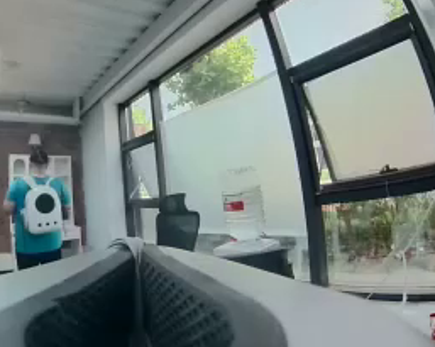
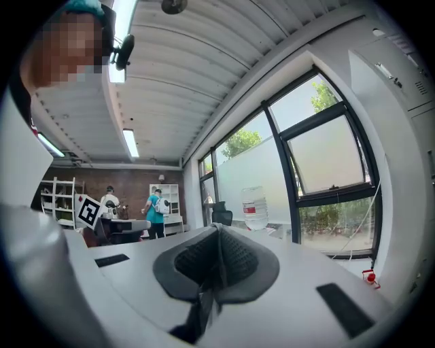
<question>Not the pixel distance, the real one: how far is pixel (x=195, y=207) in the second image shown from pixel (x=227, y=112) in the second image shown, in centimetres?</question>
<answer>294 centimetres</answer>
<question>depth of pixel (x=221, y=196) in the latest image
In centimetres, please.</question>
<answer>263 centimetres</answer>
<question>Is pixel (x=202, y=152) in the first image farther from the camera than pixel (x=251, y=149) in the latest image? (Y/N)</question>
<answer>Y</answer>
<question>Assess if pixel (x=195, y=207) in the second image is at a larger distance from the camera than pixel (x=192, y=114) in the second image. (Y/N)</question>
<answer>Y</answer>
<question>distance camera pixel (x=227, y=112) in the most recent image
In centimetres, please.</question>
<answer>178 centimetres</answer>
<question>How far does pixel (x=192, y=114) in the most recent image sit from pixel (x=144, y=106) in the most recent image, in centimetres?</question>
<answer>100 centimetres</answer>
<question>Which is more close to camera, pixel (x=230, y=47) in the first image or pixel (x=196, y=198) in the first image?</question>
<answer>pixel (x=230, y=47) in the first image</answer>
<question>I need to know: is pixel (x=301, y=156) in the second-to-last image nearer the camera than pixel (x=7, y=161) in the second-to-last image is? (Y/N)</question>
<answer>Y</answer>
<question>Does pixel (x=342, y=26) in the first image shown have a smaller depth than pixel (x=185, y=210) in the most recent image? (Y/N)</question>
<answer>Y</answer>
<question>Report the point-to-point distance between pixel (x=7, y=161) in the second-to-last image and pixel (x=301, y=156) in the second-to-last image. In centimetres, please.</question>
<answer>437 centimetres</answer>
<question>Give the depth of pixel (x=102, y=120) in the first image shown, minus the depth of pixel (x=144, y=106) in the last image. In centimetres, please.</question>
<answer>224 centimetres</answer>
